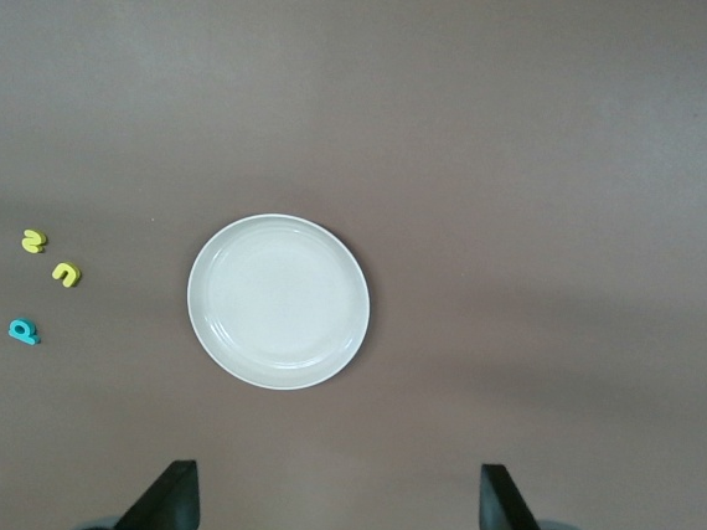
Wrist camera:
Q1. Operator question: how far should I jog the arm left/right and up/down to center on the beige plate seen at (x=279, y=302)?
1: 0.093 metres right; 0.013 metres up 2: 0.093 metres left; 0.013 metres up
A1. 2: 0.093 metres left; 0.013 metres up

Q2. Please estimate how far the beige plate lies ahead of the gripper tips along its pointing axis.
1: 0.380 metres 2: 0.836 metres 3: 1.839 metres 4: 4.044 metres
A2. 1: 0.380 metres

